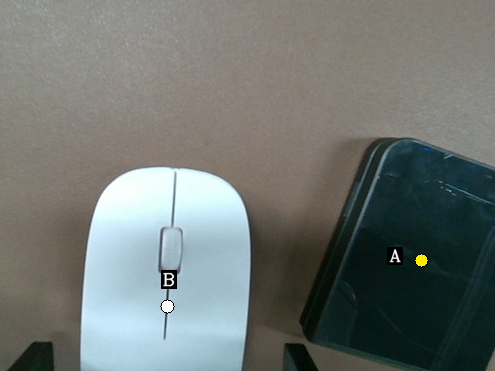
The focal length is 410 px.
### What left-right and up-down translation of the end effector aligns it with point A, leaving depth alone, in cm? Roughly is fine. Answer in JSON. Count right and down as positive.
{"right_cm": 9, "down_cm": -4}

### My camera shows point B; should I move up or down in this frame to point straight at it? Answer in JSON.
{"answer": "up"}

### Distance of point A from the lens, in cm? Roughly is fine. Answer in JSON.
{"answer_cm": 15}

